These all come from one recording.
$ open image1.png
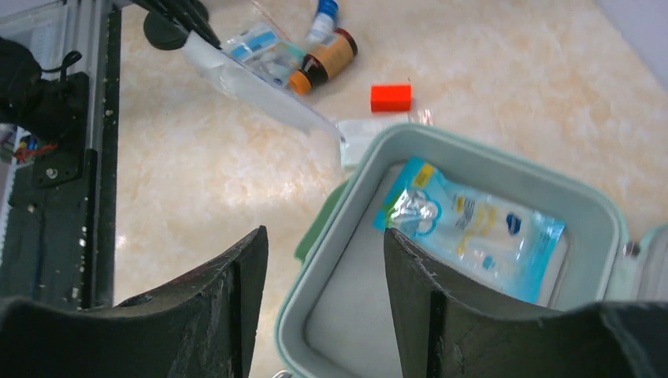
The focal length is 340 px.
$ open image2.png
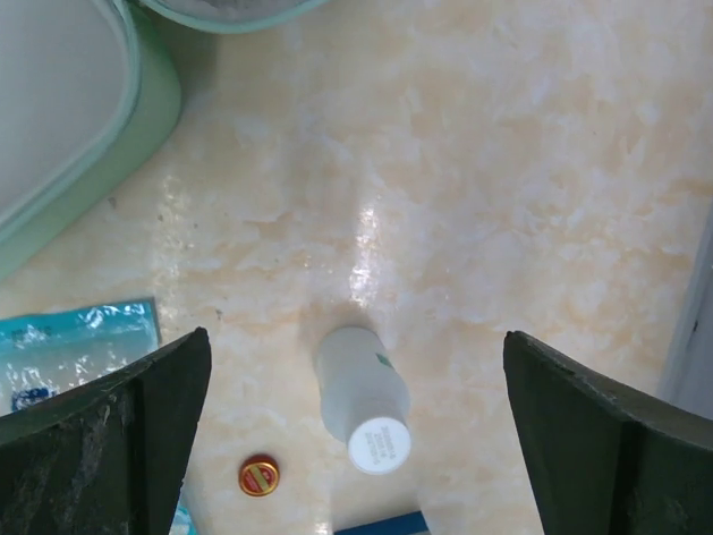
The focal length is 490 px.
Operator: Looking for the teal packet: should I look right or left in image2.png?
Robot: left
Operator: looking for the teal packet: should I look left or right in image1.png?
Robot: right
